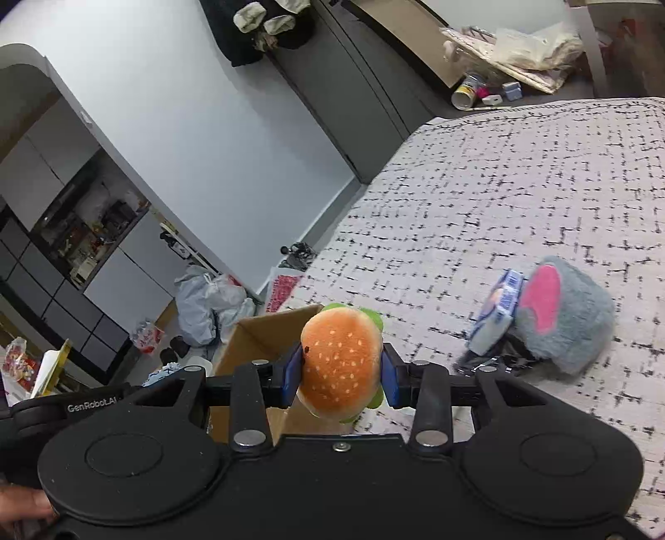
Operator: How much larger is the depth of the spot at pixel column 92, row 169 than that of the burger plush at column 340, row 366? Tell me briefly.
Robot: Depth difference is 179.0 cm.
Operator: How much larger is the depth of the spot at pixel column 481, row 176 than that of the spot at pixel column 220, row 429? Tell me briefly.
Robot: Depth difference is 12.4 cm.
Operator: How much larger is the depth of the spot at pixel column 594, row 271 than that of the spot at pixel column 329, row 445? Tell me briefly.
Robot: Depth difference is 17.0 cm.
